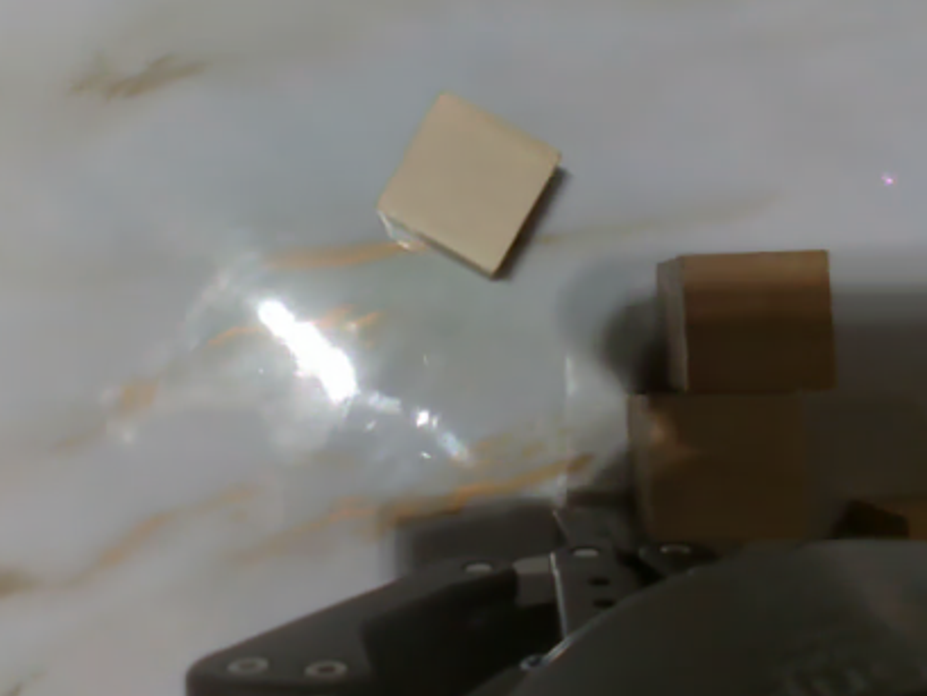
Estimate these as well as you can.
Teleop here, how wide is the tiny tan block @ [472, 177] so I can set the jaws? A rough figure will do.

0.03 metres

